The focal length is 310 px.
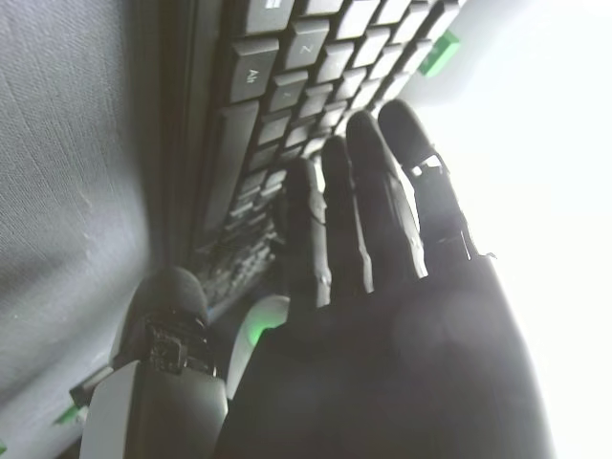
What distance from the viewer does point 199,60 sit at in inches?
3.63

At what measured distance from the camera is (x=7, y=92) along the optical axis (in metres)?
0.07

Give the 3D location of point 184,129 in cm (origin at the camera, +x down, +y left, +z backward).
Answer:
(-4.2, 5.3, -11.6)

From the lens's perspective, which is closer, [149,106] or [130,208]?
[149,106]

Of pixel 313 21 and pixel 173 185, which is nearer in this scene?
pixel 313 21

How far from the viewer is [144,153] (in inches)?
5.00

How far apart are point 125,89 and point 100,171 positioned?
0.04m

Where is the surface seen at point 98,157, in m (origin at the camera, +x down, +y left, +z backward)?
(-0.031, 0.081, -0.110)

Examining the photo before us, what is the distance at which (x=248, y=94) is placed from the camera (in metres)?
0.11

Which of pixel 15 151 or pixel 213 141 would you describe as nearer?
pixel 15 151

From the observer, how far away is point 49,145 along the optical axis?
0.09 m

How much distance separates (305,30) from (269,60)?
0.60 inches

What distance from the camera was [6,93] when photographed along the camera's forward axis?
7.2 centimetres

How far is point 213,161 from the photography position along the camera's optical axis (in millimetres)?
133

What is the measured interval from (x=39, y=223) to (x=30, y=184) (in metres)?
0.02

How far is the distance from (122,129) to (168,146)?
22 millimetres

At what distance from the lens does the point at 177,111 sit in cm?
11.1

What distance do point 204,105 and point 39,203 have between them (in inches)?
2.60

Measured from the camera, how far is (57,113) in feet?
0.28

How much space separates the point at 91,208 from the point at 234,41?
9.3cm

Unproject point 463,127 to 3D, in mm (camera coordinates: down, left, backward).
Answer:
(-135, -158, -366)
